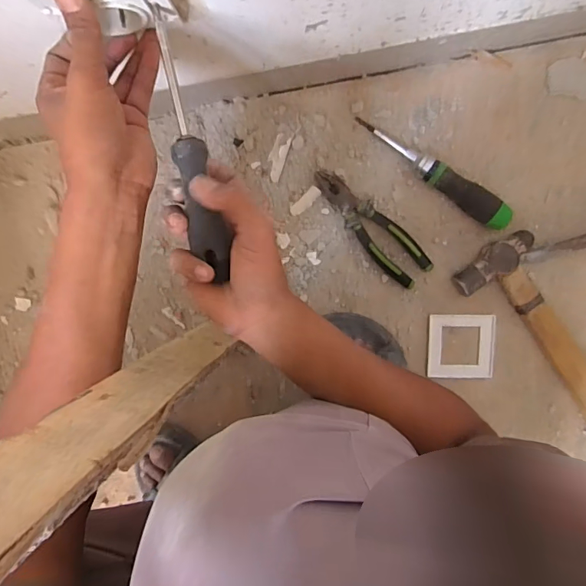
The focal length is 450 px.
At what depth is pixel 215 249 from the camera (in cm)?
32.4

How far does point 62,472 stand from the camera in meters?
0.20

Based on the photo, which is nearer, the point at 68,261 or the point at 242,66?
the point at 68,261

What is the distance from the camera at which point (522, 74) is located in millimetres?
543

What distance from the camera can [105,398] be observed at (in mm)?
289

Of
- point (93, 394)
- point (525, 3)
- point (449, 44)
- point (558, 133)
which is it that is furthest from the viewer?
point (558, 133)

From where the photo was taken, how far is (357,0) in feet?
1.21

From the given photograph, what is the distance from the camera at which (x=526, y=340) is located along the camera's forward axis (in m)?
0.59

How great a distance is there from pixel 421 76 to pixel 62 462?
55.7 cm

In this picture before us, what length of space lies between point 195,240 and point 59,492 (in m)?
0.18

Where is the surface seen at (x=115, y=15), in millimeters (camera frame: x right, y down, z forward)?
(-131, -205, 331)

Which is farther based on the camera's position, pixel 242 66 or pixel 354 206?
pixel 354 206

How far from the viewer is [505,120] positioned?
55.9 centimetres

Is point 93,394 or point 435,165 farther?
point 435,165

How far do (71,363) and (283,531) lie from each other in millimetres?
217

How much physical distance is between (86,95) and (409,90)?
1.351ft

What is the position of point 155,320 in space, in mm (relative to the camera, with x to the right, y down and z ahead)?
(-192, 39, 625)

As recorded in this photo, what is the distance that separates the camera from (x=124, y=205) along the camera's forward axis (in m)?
0.31

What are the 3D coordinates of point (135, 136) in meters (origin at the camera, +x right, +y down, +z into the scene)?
(-0.111, -0.110, 0.315)

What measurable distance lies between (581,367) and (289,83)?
513mm

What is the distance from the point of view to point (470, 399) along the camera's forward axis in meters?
0.61

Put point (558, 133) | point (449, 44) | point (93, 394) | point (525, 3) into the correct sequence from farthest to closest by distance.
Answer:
point (558, 133) > point (449, 44) > point (525, 3) > point (93, 394)

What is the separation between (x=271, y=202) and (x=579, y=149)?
15.51 inches
